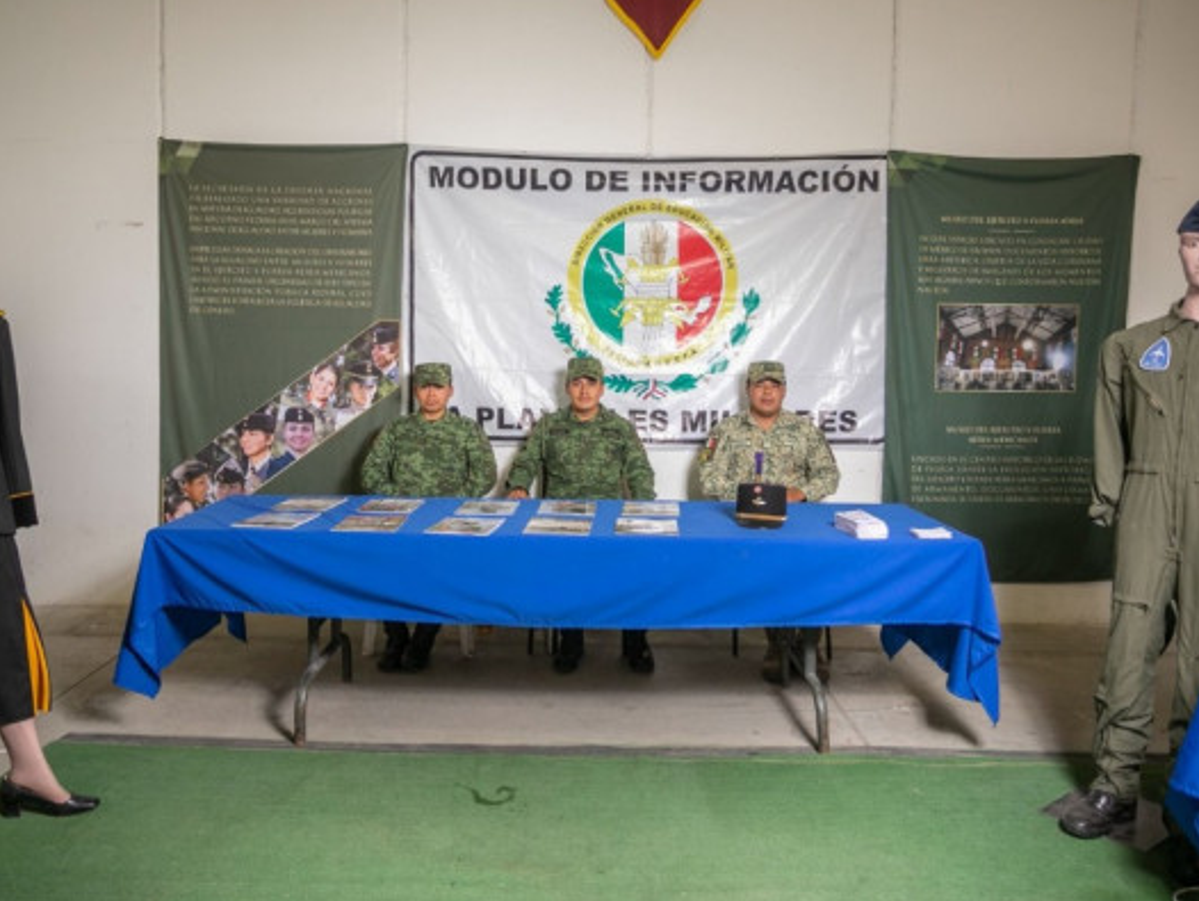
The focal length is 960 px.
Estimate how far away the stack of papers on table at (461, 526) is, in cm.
268.9
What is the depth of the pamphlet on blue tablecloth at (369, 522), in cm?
271.5
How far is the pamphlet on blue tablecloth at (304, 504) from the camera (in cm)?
301.8
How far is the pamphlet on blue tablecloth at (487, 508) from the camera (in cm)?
302.1
